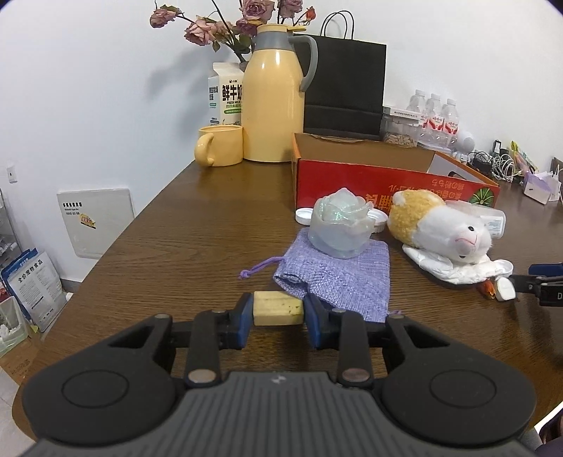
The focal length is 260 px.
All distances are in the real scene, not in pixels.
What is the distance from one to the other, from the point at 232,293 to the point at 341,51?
2.135 feet

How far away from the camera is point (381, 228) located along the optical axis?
0.294 m

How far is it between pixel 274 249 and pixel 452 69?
89.1cm

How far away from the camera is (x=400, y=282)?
0.221 m

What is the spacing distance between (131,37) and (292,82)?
0.624m

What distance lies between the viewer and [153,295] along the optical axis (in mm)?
198

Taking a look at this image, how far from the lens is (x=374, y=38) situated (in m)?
0.594

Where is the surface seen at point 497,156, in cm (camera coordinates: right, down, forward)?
(81.2, -29.4, 69.7)

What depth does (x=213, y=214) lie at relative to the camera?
0.330 meters

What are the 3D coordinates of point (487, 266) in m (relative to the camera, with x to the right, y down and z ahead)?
(0.217, 0.033, 0.210)

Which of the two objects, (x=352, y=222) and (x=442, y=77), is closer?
(x=352, y=222)

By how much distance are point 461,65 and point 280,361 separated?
1.013 meters

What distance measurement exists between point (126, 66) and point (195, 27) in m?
0.409

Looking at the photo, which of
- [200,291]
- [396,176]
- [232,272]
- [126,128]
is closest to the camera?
[200,291]

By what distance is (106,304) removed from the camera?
0.182m

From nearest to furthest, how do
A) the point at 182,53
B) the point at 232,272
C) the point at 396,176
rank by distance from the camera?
the point at 232,272, the point at 396,176, the point at 182,53

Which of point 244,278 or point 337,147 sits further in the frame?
point 337,147

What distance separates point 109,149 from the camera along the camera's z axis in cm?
76.9

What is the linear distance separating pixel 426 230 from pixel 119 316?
0.285m

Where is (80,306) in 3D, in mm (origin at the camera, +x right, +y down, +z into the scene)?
(-175, 63, 175)

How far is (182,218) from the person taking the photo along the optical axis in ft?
1.048

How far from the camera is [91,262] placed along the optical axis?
1.014 m
